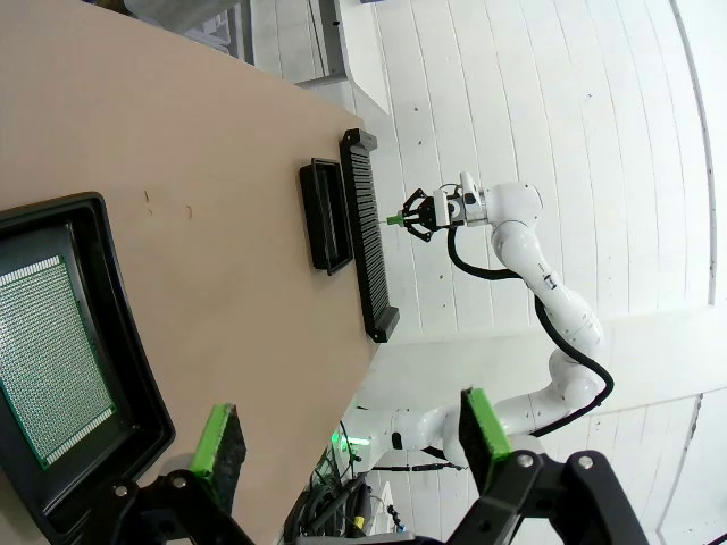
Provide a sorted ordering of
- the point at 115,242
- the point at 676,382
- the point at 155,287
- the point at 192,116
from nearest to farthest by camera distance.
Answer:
the point at 115,242 < the point at 155,287 < the point at 192,116 < the point at 676,382

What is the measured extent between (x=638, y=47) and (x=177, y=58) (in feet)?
7.391

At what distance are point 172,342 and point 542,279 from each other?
0.760 meters

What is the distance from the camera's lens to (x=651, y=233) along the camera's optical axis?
174.9cm

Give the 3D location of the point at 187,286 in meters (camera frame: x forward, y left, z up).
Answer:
(0.354, 0.160, -0.008)

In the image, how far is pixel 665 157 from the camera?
1652mm

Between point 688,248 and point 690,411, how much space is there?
1061mm

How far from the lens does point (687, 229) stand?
5.561 ft

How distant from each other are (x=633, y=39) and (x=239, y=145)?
7.191ft

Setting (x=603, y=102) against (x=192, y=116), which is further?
(x=603, y=102)

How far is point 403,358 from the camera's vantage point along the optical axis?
86.24 inches

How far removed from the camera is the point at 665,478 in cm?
202.2

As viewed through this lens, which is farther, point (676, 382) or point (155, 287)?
point (676, 382)

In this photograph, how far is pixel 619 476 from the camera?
2075 mm

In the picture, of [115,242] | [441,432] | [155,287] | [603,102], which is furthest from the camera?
[603,102]

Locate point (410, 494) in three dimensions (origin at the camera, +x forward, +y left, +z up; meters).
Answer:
(2.497, -0.318, -1.453)

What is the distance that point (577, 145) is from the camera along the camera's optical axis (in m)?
1.757

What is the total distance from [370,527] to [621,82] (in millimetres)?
2246

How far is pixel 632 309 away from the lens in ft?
6.044

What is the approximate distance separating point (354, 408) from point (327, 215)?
645mm

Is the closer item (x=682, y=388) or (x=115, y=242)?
(x=115, y=242)

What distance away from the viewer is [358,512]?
1.081m

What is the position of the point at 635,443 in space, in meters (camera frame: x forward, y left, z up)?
(2.007, -1.683, -1.021)
